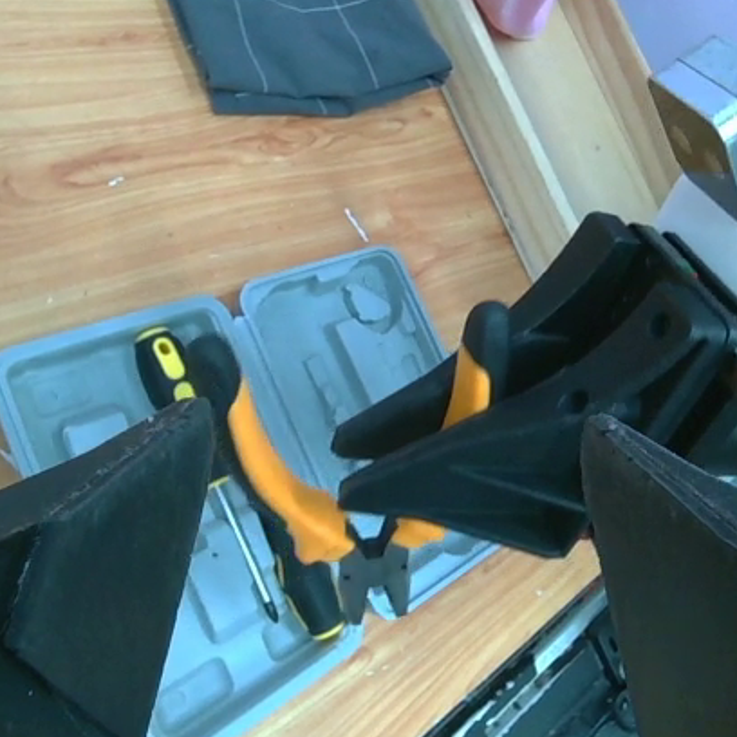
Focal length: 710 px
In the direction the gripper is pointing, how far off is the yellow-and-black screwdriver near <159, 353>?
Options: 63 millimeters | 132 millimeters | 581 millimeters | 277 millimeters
132 millimeters

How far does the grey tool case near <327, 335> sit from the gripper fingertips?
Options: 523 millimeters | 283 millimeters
283 millimeters

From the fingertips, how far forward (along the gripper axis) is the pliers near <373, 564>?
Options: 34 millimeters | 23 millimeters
23 millimeters

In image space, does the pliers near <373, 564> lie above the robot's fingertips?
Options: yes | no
no

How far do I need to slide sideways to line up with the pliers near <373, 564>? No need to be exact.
9 millimeters left

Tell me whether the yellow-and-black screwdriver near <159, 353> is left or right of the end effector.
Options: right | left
left

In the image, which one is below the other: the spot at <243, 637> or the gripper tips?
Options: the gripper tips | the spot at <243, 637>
the spot at <243, 637>

